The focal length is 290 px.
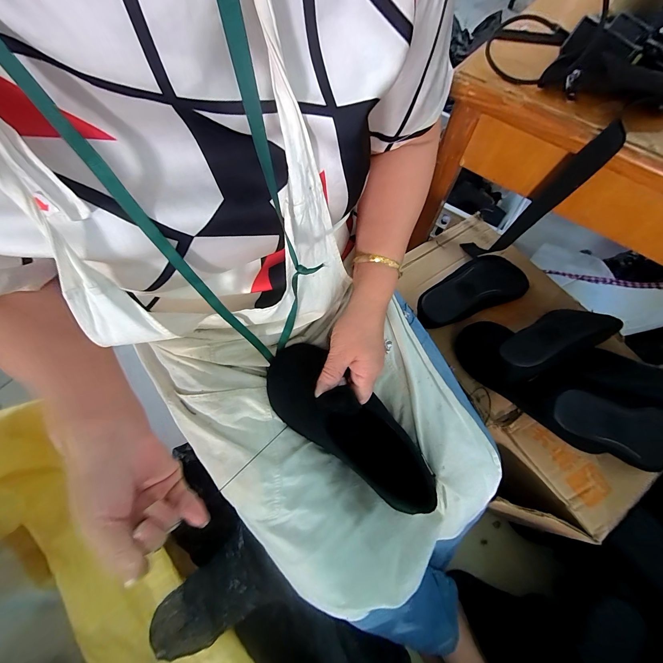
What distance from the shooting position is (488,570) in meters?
0.641

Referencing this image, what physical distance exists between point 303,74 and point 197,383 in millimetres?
318

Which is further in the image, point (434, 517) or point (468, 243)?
point (468, 243)

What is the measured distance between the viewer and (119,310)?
196mm

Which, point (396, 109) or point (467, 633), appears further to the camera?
point (467, 633)

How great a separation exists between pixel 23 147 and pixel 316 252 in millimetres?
179

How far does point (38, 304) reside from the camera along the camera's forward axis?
0.277 m

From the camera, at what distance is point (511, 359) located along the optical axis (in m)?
0.437

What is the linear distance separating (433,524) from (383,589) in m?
0.095

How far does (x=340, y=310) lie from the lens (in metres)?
0.397

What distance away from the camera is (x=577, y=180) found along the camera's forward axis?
38.1 centimetres

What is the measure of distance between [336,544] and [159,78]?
40.4cm

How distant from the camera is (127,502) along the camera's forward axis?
9.63 inches

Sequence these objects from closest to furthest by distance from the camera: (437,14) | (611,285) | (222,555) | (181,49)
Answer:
(181,49), (437,14), (222,555), (611,285)

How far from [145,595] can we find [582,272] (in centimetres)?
126.2

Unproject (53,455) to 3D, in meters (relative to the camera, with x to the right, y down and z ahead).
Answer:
(-0.491, 0.218, 0.520)

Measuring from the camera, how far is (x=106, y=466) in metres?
0.242

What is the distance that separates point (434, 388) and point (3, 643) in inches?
38.87

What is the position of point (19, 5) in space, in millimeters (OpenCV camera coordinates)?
(-117, -122, 110)

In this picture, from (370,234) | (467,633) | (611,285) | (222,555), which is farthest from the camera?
(611,285)

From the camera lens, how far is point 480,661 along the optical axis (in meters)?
0.470

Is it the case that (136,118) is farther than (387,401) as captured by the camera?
No

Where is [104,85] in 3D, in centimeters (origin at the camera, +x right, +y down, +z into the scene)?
(-10.4, -11.2, 13.5)
